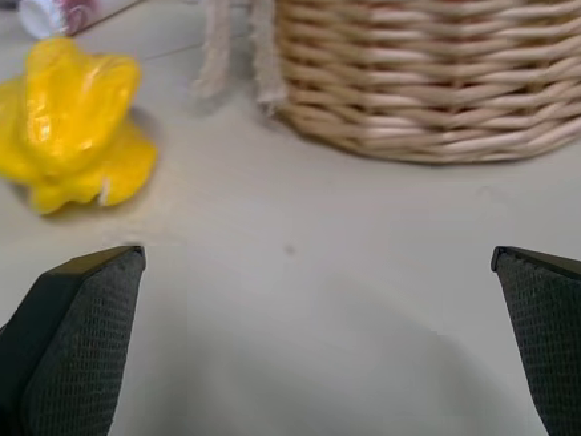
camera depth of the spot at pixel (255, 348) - 15.4 cm
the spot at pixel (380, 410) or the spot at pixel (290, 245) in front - the spot at pixel (380, 410)
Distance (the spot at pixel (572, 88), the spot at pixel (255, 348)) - 16.9 cm
